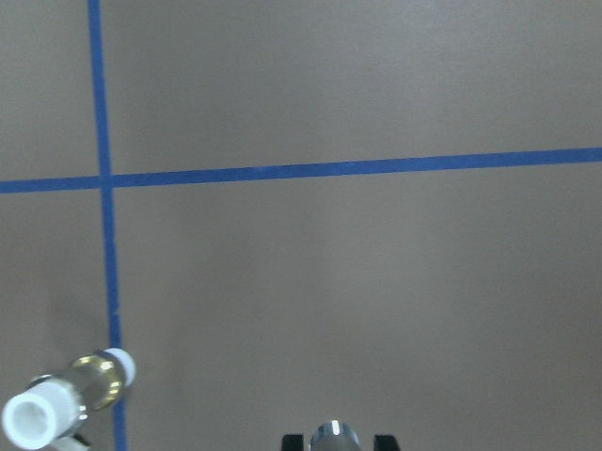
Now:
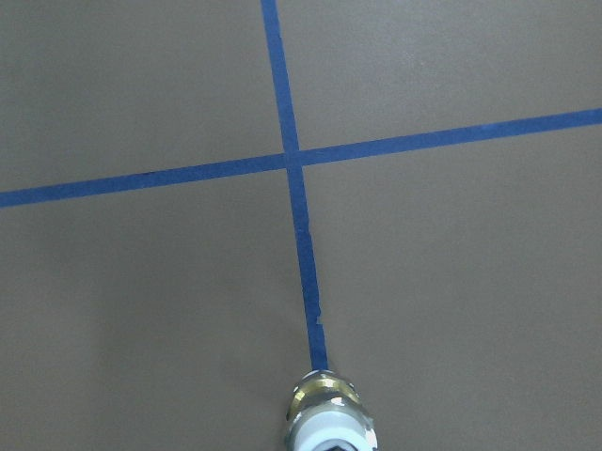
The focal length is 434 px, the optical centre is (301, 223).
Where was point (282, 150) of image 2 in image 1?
[97, 173]
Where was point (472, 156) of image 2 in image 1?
[248, 193]
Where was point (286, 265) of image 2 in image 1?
[94, 266]
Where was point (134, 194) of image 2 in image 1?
out of view
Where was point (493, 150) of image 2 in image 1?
[266, 190]
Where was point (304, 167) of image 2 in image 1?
[115, 188]
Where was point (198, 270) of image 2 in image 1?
[30, 262]
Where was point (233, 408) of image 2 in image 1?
[48, 369]
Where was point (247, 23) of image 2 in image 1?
[82, 61]
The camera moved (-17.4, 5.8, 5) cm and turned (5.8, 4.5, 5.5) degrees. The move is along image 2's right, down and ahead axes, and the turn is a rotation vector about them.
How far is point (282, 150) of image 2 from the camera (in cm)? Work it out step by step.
Same point in image 1: (97, 173)
Lens distortion: small
With the camera's turn undone = (97, 173) rotated by (-5.8, -4.5, -5.5) degrees = (53, 238)
Shift in x = 53 - 282 = -229 px
Pixels from centre = 53 - 301 = -248 px
Depth = (focal length · move right - pixels from centre · move ahead) / shift = (434 · (-17.4) - (-248) · 5) / (-229) = (-7551.6 - (-1240)) / (-229) = -6311.6 / (-229) = 27.6 cm
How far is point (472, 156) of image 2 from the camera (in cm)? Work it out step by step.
Same point in image 1: (248, 193)
Lens distortion: small
With the camera's turn undone = (248, 193) rotated by (-5.8, -4.5, -5.5) degrees = (213, 244)
Shift in x = 213 - 472 = -259 px
Pixels from centre = 213 - 301 = -88 px
Depth = (focal length · move right - pixels from centre · move ahead) / shift = (434 · (-17.4) - (-88) · 5) / (-259) = (-7551.6 - (-440)) / (-259) = -7111.6 / (-259) = 27.5 cm
